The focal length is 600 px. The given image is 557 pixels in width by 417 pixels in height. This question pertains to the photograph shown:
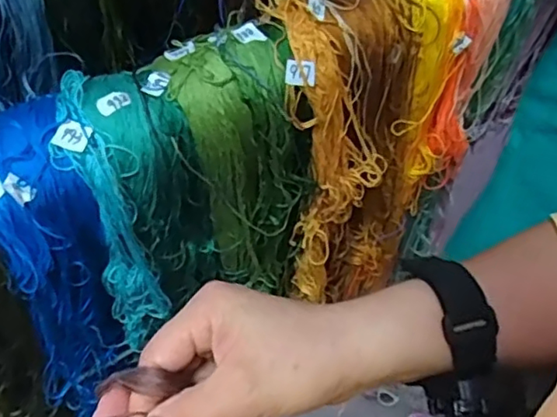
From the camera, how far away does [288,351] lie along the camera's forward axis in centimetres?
27.2

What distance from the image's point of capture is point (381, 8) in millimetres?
506

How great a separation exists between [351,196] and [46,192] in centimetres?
28.3

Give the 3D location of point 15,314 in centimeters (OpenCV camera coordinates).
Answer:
(-20.1, 8.0, 45.5)

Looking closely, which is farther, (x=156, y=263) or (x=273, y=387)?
(x=156, y=263)

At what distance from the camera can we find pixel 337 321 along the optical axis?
0.29m

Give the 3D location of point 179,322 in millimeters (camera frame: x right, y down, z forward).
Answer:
(-47, 53, 288)

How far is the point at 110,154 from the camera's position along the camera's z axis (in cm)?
41.7

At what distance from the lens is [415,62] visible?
545 mm

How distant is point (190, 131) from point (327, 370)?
230 mm

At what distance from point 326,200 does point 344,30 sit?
0.534ft

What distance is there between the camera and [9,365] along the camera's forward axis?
18.90 inches

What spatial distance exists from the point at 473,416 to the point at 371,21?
1.080 feet

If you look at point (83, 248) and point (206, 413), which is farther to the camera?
point (83, 248)

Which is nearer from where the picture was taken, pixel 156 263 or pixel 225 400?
pixel 225 400

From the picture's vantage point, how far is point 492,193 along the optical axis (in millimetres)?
713

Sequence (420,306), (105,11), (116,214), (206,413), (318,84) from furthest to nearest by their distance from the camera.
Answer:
(105,11) > (318,84) > (116,214) > (420,306) > (206,413)

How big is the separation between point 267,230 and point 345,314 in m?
0.28

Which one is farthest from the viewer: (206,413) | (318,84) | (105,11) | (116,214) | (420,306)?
(105,11)

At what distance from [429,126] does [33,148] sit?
40.2 cm

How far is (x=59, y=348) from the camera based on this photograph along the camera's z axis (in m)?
0.52

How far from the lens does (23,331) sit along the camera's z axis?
47.2 centimetres

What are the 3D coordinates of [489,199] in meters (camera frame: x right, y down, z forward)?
(0.246, -0.013, 0.721)
